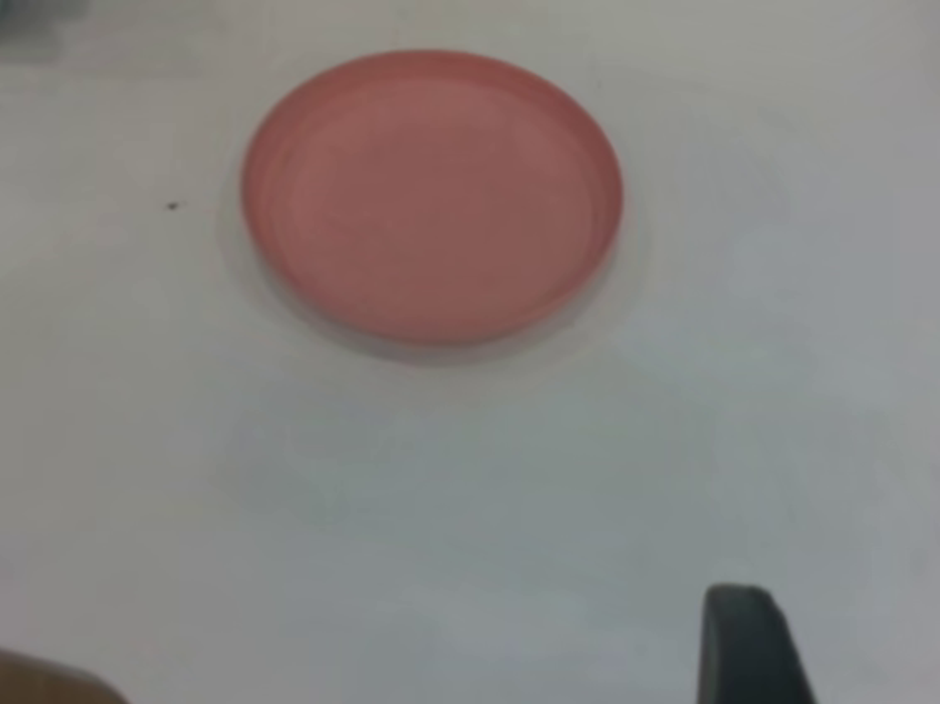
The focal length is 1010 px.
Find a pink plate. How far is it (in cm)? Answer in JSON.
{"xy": [430, 190], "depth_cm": 55.9}
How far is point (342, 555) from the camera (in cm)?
45.2
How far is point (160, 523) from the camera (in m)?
0.454
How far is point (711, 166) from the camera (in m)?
0.591
